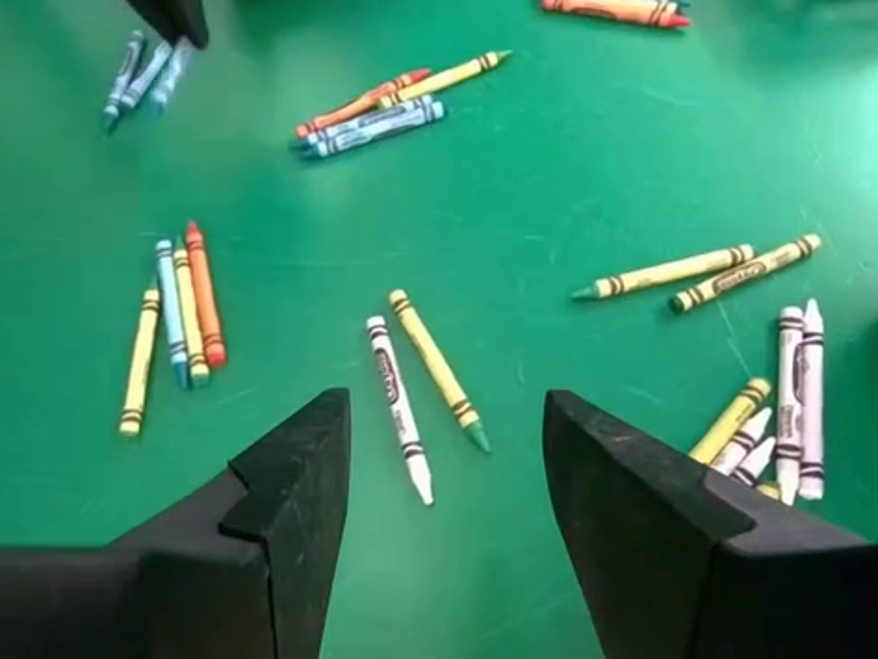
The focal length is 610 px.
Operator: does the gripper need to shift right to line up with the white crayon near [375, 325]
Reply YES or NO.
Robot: NO
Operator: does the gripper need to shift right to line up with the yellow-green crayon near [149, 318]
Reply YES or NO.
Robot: NO
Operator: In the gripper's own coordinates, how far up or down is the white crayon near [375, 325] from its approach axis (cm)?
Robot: Shift 5.1 cm down.
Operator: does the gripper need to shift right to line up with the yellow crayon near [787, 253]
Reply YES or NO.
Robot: YES
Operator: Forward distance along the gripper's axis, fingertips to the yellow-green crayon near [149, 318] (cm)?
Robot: 19.6 cm along the approach axis.
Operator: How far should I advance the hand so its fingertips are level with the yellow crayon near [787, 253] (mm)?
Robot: I'd say 186 mm.
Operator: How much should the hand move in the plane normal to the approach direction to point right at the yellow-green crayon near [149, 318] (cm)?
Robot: You'd move 14.2 cm left and 5.3 cm down.
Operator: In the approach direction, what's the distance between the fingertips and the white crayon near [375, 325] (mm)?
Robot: 181 mm forward.
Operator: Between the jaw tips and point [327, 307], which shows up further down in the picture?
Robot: In the picture, the jaw tips appear further down.
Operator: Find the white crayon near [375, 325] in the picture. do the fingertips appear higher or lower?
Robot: The fingertips are lower in the picture.
